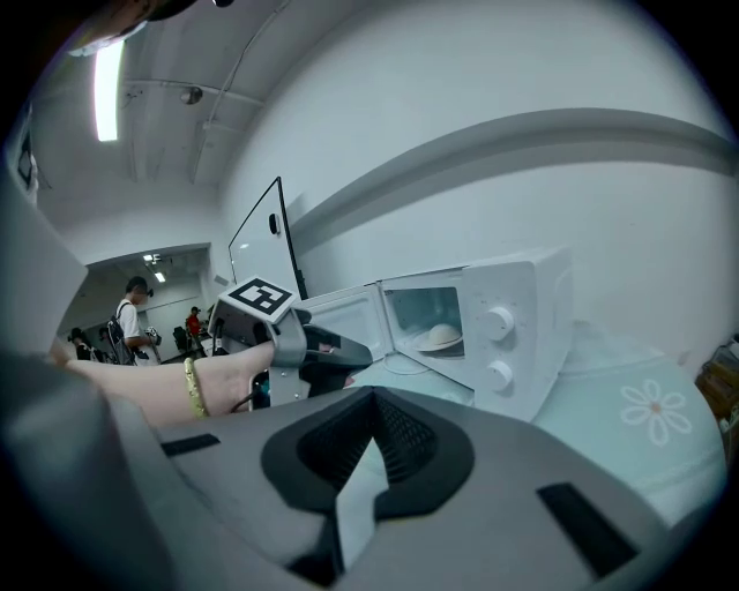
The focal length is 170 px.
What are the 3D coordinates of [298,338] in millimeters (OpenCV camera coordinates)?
(-68, 38, 152)

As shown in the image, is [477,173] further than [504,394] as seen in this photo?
Yes

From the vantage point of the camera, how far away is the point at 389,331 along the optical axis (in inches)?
21.96

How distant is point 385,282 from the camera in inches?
20.27

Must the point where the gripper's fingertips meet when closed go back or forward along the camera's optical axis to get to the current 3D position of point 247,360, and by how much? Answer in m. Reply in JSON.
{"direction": "forward", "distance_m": 0.030}

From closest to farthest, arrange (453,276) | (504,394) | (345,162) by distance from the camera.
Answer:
1. (504,394)
2. (453,276)
3. (345,162)

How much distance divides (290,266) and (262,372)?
0.855 meters

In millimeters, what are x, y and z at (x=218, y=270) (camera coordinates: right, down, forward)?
(-2175, -391, 1998)

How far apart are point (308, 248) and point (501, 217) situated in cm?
115.6

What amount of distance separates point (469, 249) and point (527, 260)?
597mm

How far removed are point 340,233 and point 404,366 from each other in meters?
0.843

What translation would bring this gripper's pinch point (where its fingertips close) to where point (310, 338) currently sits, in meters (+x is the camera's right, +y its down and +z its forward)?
(-0.063, -0.007, 0.082)

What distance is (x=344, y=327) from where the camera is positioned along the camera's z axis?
1.706ft

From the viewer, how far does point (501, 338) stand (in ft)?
0.583

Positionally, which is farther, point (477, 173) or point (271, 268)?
point (271, 268)

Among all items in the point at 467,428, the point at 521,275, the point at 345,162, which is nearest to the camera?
the point at 467,428

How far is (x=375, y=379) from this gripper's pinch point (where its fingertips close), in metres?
0.399

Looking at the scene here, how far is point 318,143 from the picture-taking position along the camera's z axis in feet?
2.576

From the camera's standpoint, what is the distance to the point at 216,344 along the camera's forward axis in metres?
0.150

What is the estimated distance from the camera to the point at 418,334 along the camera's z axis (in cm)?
56.6

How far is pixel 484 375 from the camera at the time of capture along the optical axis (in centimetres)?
22.1

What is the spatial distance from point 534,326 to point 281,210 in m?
1.098

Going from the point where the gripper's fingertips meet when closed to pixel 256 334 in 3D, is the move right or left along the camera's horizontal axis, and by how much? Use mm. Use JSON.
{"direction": "left", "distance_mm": 122}

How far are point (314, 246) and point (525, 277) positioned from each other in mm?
1201

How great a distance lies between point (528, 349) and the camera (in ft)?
0.535

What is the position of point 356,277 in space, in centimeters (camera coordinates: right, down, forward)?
(-9.3, -12.1, 102.2)

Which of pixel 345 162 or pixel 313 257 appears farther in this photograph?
pixel 313 257
